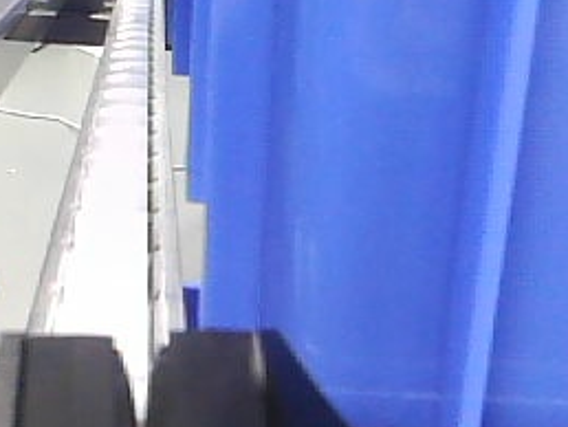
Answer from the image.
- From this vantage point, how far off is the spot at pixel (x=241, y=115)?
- Maybe 206 mm.
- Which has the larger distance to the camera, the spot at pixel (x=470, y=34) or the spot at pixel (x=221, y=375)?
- The spot at pixel (x=470, y=34) is more distant.
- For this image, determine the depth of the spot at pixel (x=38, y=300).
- Somewhere near 284 mm.
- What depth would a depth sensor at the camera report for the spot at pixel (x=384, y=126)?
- Approximately 184 mm.
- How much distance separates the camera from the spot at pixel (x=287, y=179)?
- Estimated at 197 mm.
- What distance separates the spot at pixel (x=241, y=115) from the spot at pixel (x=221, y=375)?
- The distance is about 110 mm.
